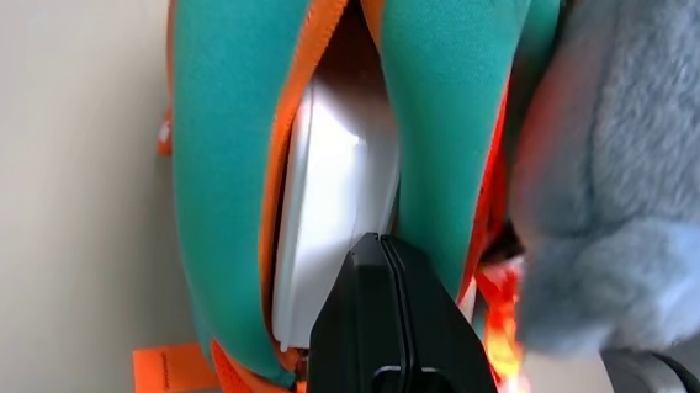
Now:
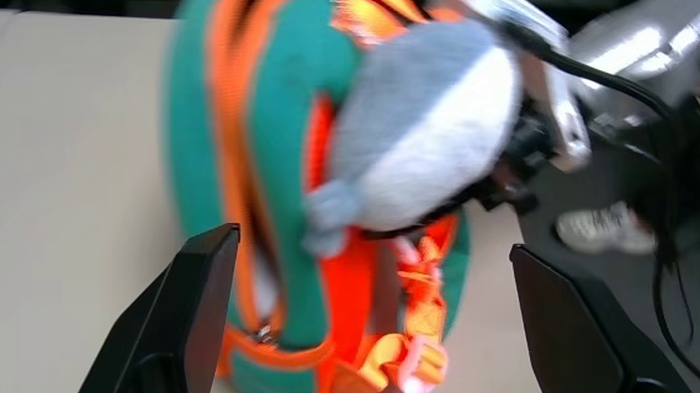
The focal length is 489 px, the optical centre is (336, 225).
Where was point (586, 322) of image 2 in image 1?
on the gripper
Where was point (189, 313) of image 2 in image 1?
on the gripper
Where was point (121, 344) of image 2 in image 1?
on the gripper
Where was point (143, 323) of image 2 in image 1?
on the gripper
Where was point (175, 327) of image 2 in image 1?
on the gripper
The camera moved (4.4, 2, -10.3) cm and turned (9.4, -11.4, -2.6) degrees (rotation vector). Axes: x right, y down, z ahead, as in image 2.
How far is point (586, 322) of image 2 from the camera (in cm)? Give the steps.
In image 1: it moves with the camera, so can't triangulate
Depth by eye ≈ 9.2 cm
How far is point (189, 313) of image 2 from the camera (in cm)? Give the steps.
In image 1: it moves with the camera, so can't triangulate
Depth by eye ≈ 8.6 cm
